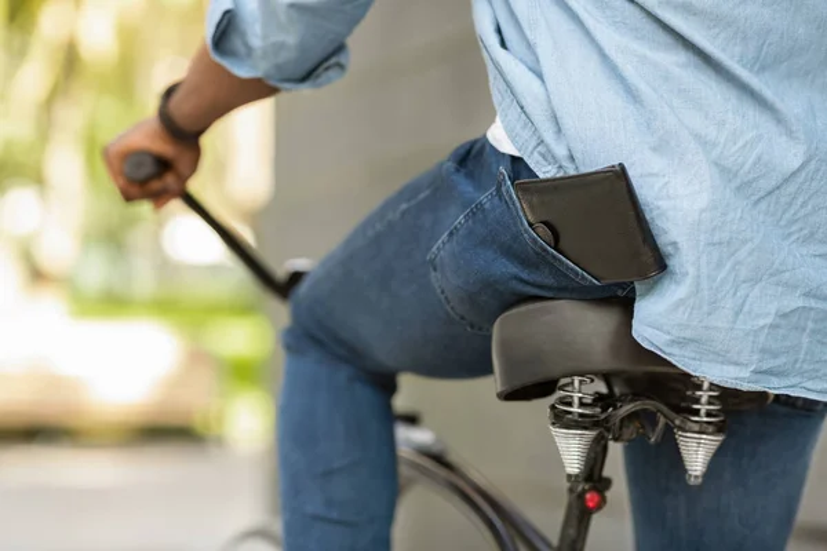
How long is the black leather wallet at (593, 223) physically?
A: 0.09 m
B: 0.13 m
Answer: B: 0.13 m
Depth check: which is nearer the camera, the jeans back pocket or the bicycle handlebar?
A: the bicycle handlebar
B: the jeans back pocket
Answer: B: the jeans back pocket
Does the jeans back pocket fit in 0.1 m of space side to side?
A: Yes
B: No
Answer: B: No
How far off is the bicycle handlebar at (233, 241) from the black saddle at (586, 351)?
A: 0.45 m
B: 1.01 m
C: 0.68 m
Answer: C: 0.68 m
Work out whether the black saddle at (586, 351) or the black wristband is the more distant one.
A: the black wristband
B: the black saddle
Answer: A: the black wristband
